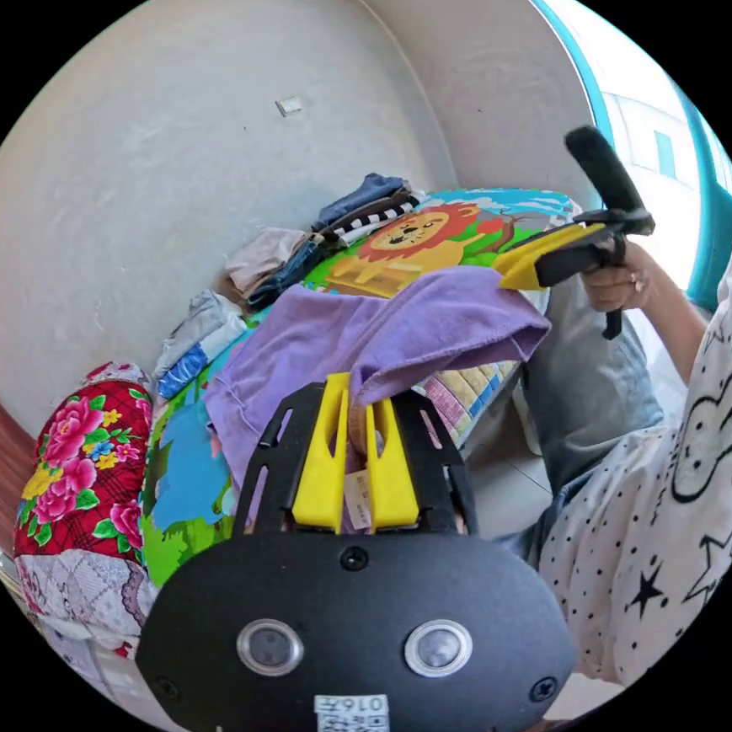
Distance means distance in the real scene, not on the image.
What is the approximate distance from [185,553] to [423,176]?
2.432 metres

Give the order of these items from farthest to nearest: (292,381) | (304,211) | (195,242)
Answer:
(304,211), (195,242), (292,381)

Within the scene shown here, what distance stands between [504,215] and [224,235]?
1290 mm

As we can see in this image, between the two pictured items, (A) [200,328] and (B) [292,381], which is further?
(A) [200,328]

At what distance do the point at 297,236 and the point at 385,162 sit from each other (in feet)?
3.564

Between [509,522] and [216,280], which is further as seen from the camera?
[216,280]

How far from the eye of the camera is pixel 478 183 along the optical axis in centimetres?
159.2

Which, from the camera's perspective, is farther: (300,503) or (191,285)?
(191,285)

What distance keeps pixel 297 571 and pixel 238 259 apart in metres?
1.295

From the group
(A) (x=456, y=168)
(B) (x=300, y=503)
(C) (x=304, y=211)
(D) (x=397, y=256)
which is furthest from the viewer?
(A) (x=456, y=168)

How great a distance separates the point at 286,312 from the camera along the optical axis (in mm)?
645

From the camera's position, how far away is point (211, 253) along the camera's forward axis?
102.3cm

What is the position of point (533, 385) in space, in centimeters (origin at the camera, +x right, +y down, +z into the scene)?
(44.5, 4.9, 53.8)

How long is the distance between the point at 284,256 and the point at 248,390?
0.605 meters

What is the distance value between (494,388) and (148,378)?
1539 millimetres

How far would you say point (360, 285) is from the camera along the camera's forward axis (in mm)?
674

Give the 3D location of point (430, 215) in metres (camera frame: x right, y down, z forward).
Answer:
(0.264, -0.614, 0.840)

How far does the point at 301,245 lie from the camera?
899 millimetres

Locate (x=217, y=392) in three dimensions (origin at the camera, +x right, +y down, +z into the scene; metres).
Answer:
(-0.408, 0.072, 0.574)

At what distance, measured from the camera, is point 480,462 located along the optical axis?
0.924m

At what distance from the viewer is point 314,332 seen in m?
0.558

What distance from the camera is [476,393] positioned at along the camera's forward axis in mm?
401

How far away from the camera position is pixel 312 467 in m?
0.073
